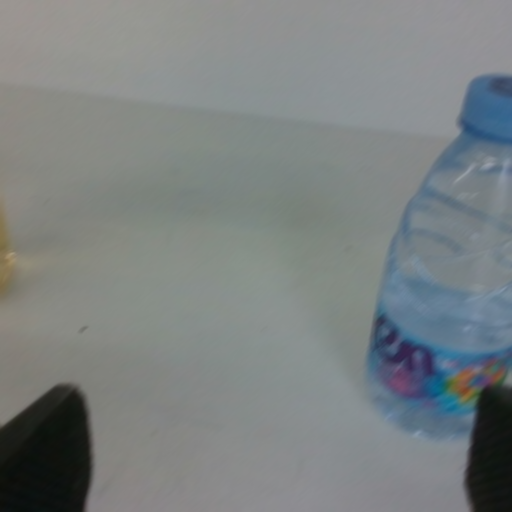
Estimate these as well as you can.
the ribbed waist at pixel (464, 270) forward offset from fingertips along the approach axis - 12.9cm.
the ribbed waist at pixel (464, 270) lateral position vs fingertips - 7.5cm to the right.
